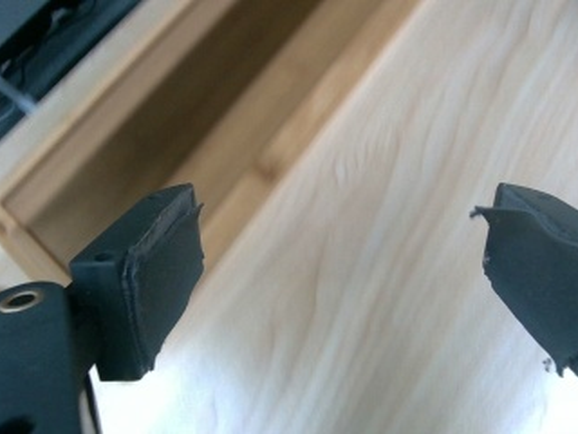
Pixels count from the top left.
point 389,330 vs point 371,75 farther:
Point 371,75.
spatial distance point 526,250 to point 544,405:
13.4 cm.
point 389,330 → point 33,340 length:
17.7 cm.
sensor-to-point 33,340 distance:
5.9 cm.
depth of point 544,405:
16.8 cm.
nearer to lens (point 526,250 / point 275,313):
Point 526,250.
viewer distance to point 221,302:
24.3 cm.
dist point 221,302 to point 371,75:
19.0 cm.
